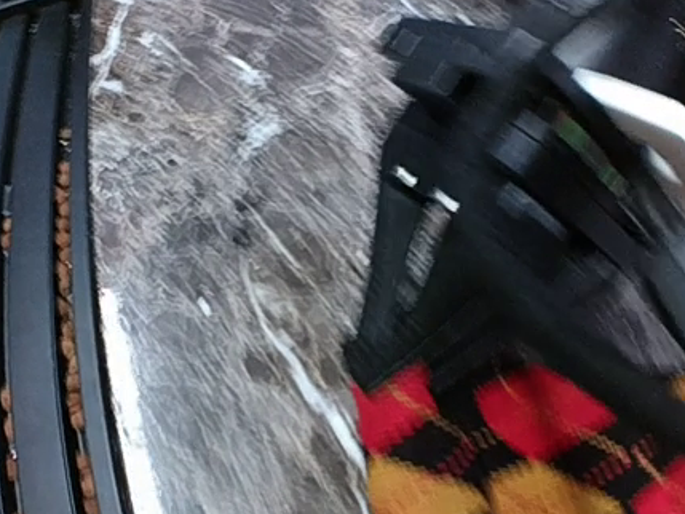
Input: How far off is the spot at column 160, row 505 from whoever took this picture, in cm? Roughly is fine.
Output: Looks like 16 centimeters.
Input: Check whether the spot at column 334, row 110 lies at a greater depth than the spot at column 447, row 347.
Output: Yes.
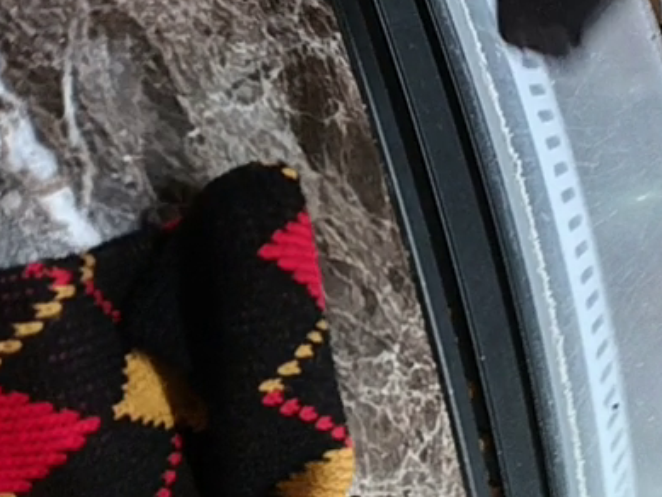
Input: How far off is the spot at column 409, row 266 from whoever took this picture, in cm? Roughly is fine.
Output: Looks like 14 centimeters.
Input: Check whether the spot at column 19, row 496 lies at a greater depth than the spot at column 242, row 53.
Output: No.
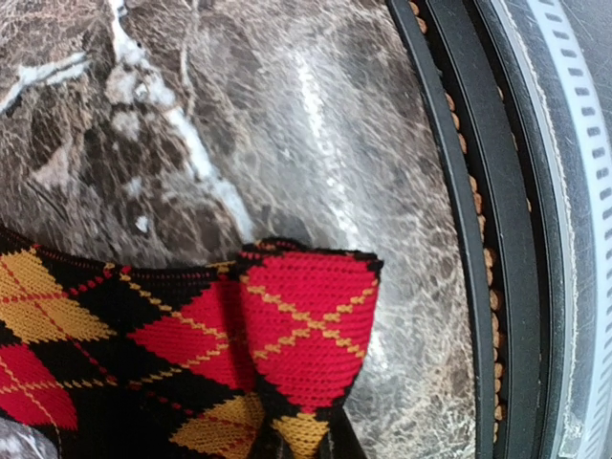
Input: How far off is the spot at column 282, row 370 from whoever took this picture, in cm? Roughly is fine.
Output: Looks like 6 centimeters.
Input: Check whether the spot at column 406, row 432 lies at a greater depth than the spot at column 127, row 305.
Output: Yes.
